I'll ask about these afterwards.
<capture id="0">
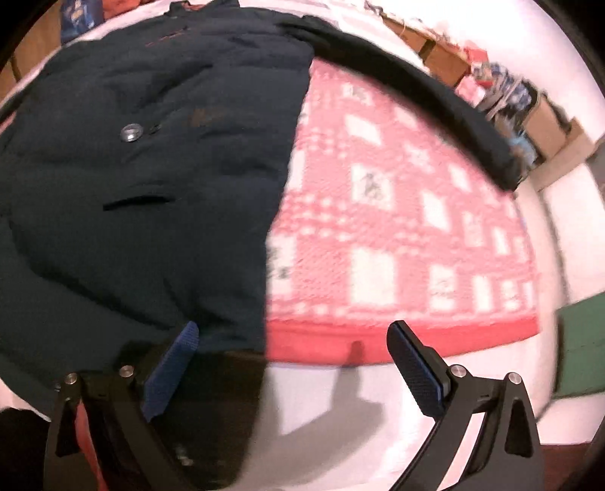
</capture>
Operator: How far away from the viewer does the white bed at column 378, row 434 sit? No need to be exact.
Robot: 10 cm
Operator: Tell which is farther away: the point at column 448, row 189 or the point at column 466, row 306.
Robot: The point at column 448, row 189
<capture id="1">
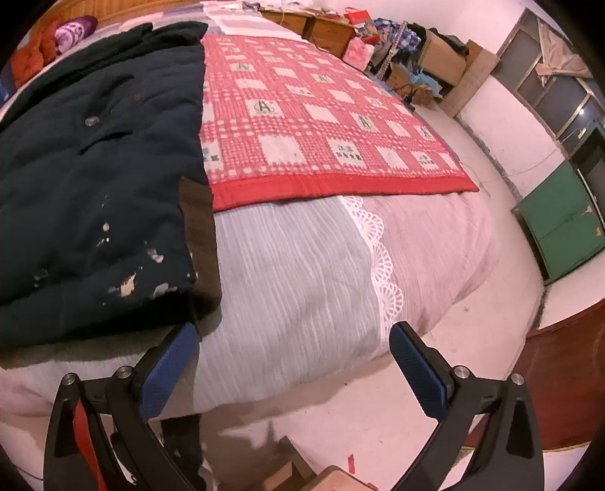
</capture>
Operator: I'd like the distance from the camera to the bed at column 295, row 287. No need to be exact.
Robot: 15 cm
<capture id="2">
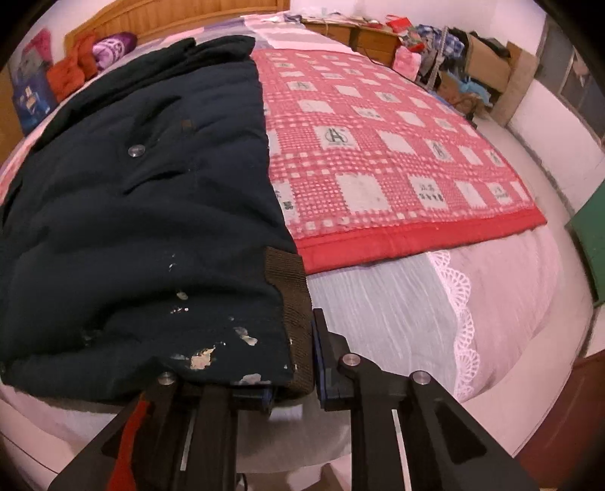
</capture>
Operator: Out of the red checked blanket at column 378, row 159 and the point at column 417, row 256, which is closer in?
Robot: The point at column 417, row 256
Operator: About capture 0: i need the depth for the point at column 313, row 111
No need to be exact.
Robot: 18 cm
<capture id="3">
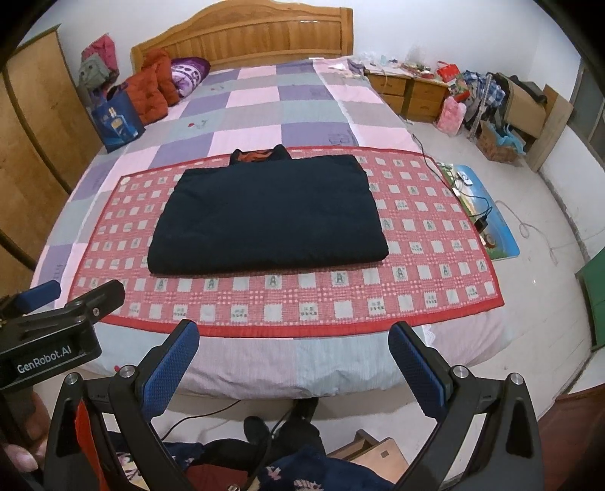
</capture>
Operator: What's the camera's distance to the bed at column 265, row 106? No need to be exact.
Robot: 109 cm
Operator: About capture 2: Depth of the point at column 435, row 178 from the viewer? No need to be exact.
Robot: 22 cm
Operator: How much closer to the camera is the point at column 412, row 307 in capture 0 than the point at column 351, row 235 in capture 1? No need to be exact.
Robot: 5 cm
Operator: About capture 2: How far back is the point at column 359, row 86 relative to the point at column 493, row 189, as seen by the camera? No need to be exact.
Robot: 11 cm
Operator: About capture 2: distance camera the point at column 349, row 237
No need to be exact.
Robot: 16 cm
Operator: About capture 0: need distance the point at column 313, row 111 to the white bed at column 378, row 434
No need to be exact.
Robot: 26 cm
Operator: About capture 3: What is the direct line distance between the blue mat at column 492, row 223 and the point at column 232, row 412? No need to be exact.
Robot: 145 cm
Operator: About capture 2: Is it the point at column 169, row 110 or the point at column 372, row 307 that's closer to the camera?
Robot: The point at column 372, row 307
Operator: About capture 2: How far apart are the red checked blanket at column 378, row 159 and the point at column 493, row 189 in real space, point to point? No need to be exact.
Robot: 19 cm
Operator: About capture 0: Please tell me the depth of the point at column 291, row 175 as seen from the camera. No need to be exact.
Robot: 15 cm
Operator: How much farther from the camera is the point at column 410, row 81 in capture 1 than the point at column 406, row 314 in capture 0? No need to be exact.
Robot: 143 cm
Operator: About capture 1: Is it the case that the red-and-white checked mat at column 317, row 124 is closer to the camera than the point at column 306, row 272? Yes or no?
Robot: No
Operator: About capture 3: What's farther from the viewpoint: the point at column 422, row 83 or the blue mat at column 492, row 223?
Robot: The point at column 422, row 83
